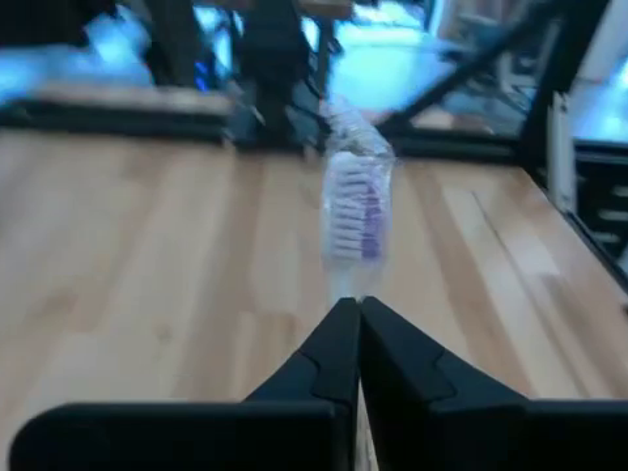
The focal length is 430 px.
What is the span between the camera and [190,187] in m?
0.486

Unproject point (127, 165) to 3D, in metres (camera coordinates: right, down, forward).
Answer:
(-0.223, -0.084, 0.511)

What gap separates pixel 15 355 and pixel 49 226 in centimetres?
15.3

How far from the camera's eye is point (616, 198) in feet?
2.032

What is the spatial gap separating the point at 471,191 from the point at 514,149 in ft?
0.409

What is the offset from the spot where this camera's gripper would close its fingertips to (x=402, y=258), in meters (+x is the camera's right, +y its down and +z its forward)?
(0.075, 0.002, 0.307)

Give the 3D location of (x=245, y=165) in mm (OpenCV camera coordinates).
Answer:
(-86, -88, 535)

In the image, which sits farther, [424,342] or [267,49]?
[267,49]

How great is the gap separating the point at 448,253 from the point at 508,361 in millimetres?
132

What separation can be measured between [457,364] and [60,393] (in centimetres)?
29.2

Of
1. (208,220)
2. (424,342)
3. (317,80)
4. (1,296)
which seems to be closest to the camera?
(424,342)

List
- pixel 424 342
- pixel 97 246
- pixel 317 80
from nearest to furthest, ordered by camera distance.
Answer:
pixel 424 342
pixel 97 246
pixel 317 80

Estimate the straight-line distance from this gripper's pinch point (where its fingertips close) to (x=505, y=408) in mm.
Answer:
71

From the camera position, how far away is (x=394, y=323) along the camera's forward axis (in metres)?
0.087

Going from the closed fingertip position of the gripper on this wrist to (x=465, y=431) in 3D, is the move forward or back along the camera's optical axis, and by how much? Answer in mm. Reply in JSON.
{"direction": "back", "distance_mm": 63}

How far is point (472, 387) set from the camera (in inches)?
2.38

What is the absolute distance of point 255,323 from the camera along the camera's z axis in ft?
1.103

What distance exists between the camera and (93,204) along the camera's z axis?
443 mm

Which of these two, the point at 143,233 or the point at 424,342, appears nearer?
the point at 424,342

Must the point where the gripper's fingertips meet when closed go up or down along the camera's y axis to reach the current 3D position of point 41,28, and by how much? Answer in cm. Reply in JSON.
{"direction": "up", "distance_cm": 10.8}

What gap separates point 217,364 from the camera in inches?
11.96

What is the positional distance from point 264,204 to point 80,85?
1.375 feet

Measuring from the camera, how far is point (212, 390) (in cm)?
28.7

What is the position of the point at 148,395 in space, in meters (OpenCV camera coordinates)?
(-0.110, 0.106, 0.280)

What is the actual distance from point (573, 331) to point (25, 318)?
17.45 inches

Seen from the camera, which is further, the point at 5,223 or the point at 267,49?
the point at 267,49

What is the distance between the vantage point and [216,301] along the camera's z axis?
35.2 cm
